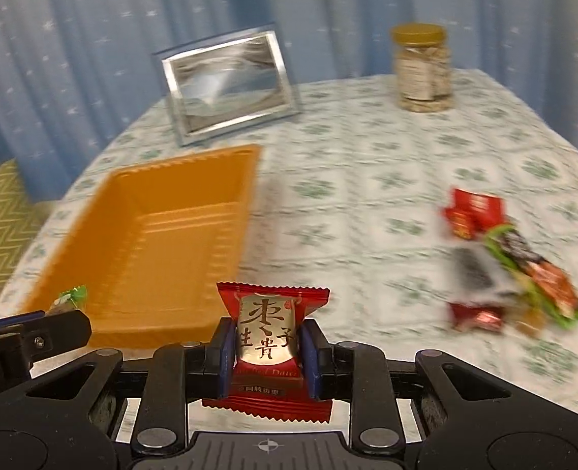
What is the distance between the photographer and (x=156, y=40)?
2.569 feet

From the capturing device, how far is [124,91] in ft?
2.878

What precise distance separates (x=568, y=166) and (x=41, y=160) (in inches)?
53.23

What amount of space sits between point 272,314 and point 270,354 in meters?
0.017

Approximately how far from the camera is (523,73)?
2.588ft

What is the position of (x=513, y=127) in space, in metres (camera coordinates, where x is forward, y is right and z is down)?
(0.488, 0.343, -0.162)

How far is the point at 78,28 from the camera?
29.79 inches

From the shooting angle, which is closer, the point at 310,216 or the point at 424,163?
the point at 310,216

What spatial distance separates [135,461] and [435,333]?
0.266m

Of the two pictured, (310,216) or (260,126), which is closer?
(310,216)

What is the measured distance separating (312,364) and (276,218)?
1.083 ft

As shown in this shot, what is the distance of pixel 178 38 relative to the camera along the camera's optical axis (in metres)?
0.788

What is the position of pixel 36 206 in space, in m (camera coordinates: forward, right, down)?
(0.965, -0.759, -0.089)

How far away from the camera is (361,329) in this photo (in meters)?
0.292

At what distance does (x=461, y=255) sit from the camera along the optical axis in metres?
0.306

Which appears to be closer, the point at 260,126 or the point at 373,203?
the point at 373,203

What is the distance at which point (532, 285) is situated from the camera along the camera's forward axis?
0.822 feet

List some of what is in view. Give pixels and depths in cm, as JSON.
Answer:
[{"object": "red-wrapped snack", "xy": [269, 338], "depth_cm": 12.5}, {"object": "floral tablecloth", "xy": [369, 170], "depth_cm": 46.5}, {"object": "lidded jar", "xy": [421, 68], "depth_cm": 53.5}]
